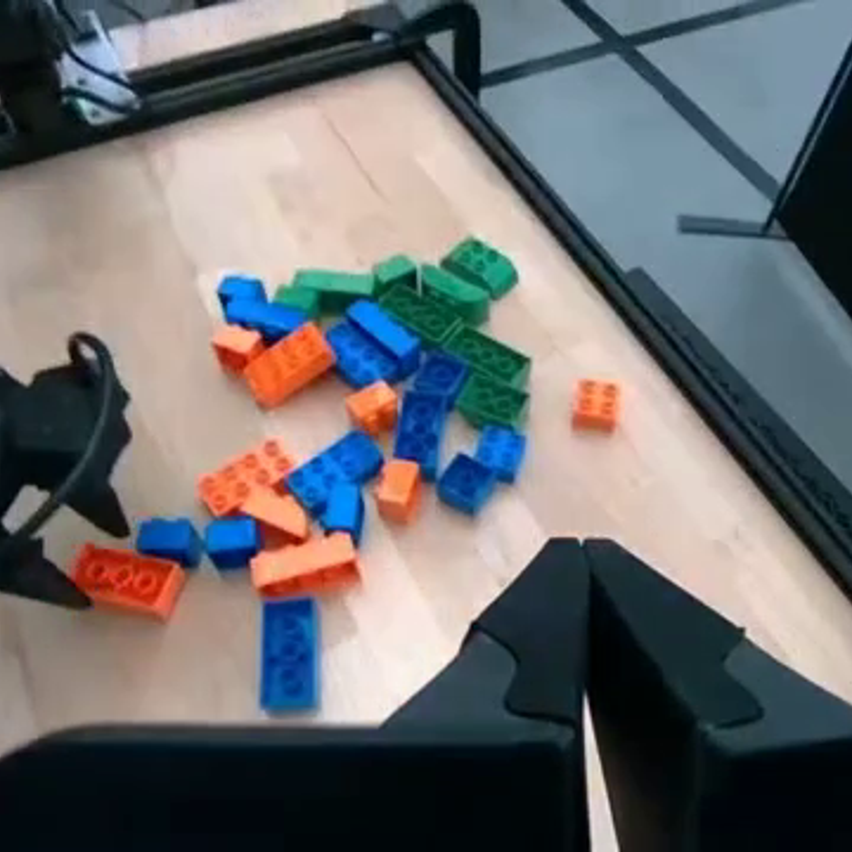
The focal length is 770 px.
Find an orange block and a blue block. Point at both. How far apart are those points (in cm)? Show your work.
Orange block: pixel (128, 581), depth ≈ 47.9 cm
Blue block: pixel (166, 533), depth ≈ 49.2 cm
Offset in the image plane ≈ 3.3 cm
Depth offset = 49.2 - 47.9 = 1.3 cm
Straight-line distance = √(offset in the image plane² + depth offset²) = √(3.3² + 1.3²) = 3.5 cm
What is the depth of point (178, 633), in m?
0.487
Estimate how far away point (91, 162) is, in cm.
72.1
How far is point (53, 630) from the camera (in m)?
0.483
